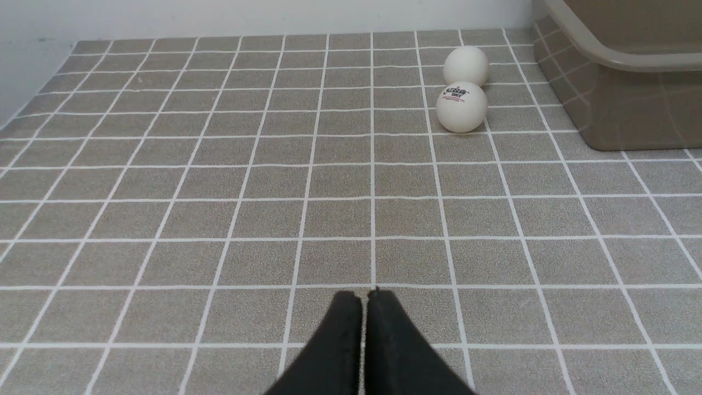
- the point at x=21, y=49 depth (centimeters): 52.7
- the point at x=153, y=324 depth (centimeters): 27.5
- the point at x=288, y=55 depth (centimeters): 51.7
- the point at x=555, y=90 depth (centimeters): 45.4
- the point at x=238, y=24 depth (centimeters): 54.9
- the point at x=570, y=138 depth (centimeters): 40.8
